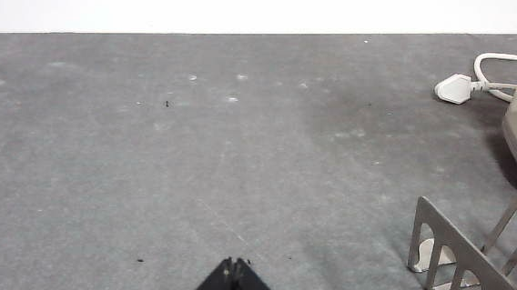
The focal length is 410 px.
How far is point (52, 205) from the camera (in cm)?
31.9
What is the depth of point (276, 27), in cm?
70.8
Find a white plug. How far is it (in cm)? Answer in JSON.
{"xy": [455, 88], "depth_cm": 48.7}
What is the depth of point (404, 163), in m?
0.380
